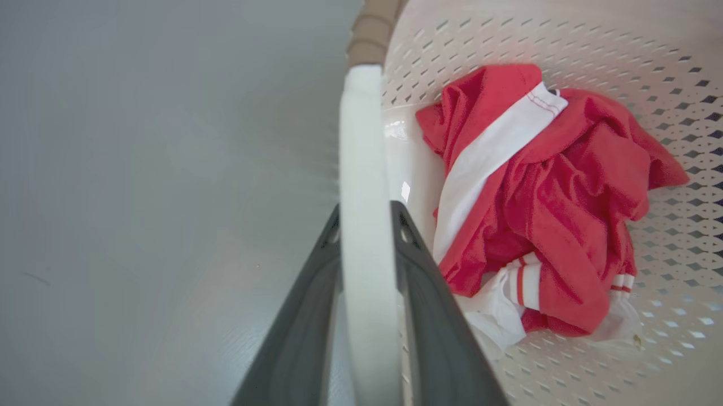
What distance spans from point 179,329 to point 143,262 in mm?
56

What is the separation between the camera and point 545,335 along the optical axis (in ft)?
0.609

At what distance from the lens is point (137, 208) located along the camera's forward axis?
0.628 ft

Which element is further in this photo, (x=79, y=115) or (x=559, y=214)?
(x=79, y=115)

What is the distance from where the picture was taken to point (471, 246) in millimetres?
158

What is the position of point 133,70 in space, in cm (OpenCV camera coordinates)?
(-16.4, -8.9, 19.1)

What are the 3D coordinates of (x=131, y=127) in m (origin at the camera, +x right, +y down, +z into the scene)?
(-0.164, -0.048, 0.191)

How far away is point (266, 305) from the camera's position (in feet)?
0.701

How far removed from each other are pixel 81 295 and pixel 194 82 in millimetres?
171

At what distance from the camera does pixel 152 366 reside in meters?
0.192

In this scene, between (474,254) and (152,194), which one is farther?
(152,194)

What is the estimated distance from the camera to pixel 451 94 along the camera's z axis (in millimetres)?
184

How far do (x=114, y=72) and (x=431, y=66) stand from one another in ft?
0.721

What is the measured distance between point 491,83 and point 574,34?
50 millimetres

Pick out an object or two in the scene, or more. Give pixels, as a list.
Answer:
- faint dark scuff (34,277)

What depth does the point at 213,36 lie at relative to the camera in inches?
8.06

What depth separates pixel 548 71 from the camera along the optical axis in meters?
0.177

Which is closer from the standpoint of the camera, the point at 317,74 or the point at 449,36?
the point at 449,36
